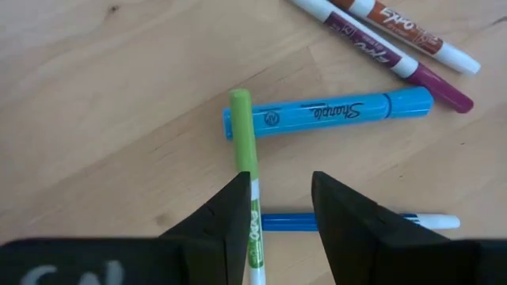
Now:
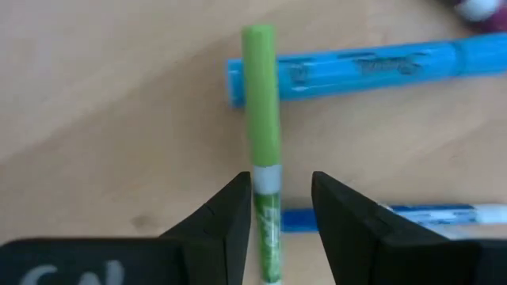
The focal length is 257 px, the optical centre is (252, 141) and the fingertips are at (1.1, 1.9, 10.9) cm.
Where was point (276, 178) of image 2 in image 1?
[257, 189]
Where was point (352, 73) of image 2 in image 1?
[310, 117]
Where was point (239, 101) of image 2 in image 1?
[231, 136]
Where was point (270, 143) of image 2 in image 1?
[250, 163]
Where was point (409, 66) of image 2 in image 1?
[352, 112]
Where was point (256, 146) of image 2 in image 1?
[239, 168]
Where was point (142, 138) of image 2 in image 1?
[165, 160]
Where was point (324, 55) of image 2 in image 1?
[290, 104]
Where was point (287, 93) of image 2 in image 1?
[263, 131]
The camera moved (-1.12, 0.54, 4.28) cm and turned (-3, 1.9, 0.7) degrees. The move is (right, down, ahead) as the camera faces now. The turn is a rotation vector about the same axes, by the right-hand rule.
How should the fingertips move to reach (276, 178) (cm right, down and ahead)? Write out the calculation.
Match in image 1: (257, 189)
Lens distortion: small
Corrected for the turn = (257, 189) rotated by (3, -1.9, -0.7) degrees = (249, 175)
Parallax in x = 249 − 276 = -27 px
Pixels from centre = 249 − 252 = -3 px
Depth = (focal length × move right − pixels from centre × move ahead) ÷ parallax = (257 × (-1.12) − (-3) × 4.28) ÷ (-27) = (-287.84 − (-12.84)) ÷ (-27) = -275 ÷ (-27) = 10.2 cm
Right of the camera = (x − centre x) × depth ÷ focal length = (276 − 252) × 10.2 ÷ 257 = 1.0 cm
Down from the camera = (y − centre y) × depth ÷ focal length = (178 − 141) × 10.2 ÷ 257 = 1.5 cm
From the fingertips = (right, down, depth) − fingertips = (1.0, 1.5, 10.2) − (1.1, 1.9, 10.9) = (-0.1, -0.4, -0.7) cm
Between the fingers? yes
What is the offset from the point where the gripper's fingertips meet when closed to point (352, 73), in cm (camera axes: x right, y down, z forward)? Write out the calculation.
Match in image 1: (310, 117)
Lens distortion: small
Corrected for the turn = (310, 117) rotated by (3, -1.9, -0.7) degrees = (301, 103)
Parallax in x = 301 − 352 = -51 px
Pixels from centre = 301 − 252 = 49 px
Depth = (focal length × move right − pixels from centre × move ahead) ÷ parallax = (257 × (-1.12) − 49 × 4.28) ÷ (-51) = (-287.84 − 209.72) ÷ (-51) = -497.56 ÷ (-51) = 9.8 cm
Right of the camera = (x − centre x) × depth ÷ focal length = (352 − 252) × 9.8 ÷ 257 = 3.8 cm
Down from the camera = (y − centre y) × depth ÷ focal length = (73 − 141) × 9.8 ÷ 257 = -2.6 cm
From the fingertips = (right, down, depth) − fingertips = (3.8, -2.6, 9.8) − (1.1, 1.9, 10.9) = (2.7, -4.5, -1.1) cm
Between the fingers? no
